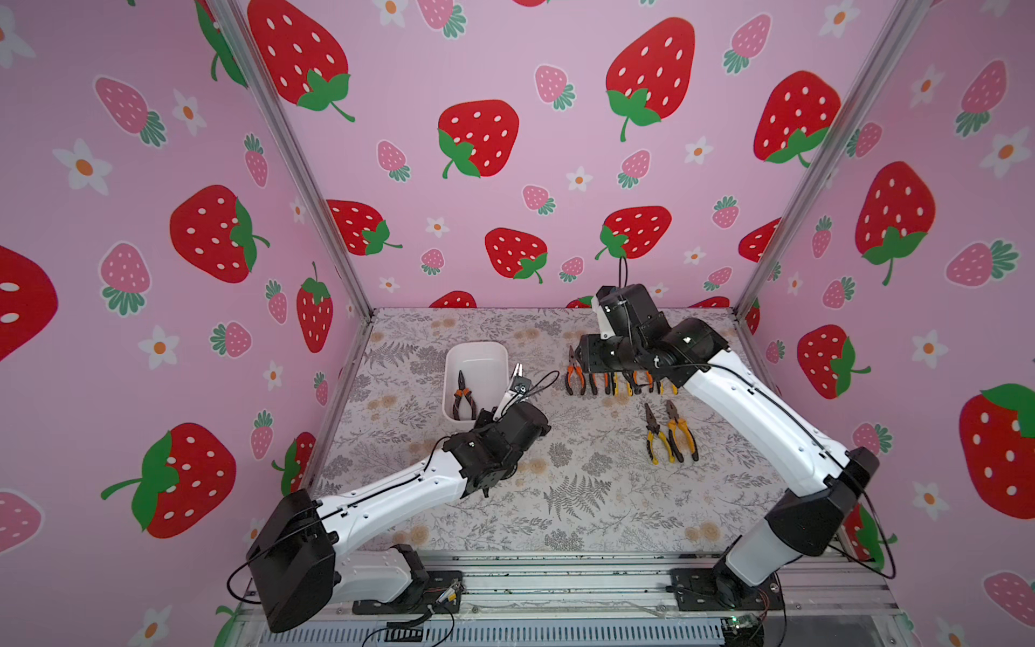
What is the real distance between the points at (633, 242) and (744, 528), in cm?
74.0
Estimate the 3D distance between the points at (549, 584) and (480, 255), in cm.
83.0
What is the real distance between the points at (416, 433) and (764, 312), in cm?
104.1
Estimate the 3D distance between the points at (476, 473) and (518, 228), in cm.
71.1
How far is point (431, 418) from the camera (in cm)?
100.1
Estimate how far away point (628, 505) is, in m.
0.863
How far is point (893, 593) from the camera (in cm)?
75.2
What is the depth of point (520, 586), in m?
0.770
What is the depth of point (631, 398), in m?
1.037
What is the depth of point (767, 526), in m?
0.496
